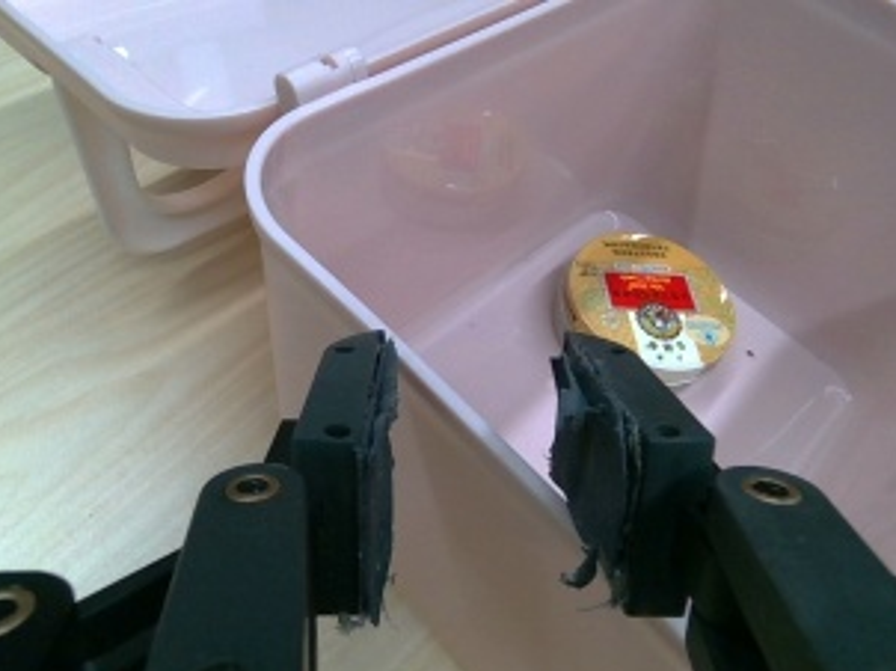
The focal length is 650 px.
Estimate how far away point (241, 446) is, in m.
0.227
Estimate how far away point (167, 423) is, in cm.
22.8
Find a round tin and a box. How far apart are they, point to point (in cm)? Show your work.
Round tin: pixel (645, 298), depth ≈ 25.7 cm
Box: pixel (808, 135), depth ≈ 24.2 cm
Offset in the image plane ≈ 8.3 cm
Depth offset = 25.7 - 24.2 = 1.5 cm
Straight-line distance = √(offset in the image plane² + depth offset²) = √(8.3² + 1.5²) = 8.4 cm
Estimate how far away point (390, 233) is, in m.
0.211
